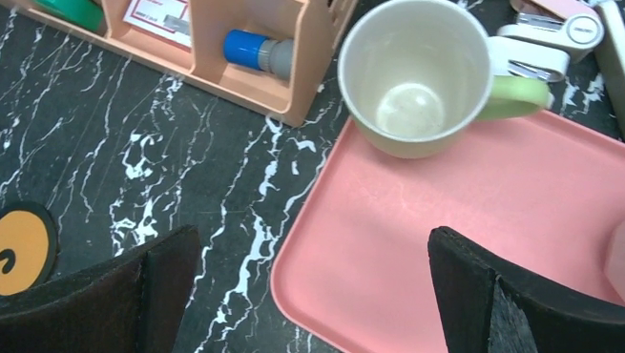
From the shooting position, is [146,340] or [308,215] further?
[308,215]

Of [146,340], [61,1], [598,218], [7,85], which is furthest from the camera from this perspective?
[7,85]

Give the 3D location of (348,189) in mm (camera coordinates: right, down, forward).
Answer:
(28, 10, 319)

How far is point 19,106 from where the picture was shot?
0.396 m

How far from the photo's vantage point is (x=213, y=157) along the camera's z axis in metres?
0.349

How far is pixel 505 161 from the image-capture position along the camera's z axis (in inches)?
11.68

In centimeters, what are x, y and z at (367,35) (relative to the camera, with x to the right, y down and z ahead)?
(3.2, -8.0, 23.6)

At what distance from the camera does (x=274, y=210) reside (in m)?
0.332

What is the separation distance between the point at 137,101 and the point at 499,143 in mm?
303

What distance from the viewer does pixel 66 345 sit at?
0.076 metres

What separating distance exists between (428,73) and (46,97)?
13.49 inches

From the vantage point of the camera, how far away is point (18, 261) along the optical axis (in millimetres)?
373

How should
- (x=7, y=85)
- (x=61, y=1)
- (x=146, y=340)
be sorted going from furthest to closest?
(x=7, y=85) > (x=61, y=1) > (x=146, y=340)

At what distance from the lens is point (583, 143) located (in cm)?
28.6

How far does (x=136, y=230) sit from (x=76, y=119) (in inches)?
4.67

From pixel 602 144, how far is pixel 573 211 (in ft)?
0.166

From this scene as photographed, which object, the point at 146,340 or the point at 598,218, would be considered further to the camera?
the point at 598,218

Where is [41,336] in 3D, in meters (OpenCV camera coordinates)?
(-0.045, 0.027, 0.070)

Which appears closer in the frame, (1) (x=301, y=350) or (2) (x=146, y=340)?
(2) (x=146, y=340)

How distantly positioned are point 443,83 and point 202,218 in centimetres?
21.5

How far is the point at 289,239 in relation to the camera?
31.4 cm

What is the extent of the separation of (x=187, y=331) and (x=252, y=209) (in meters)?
0.111

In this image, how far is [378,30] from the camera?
0.238 metres
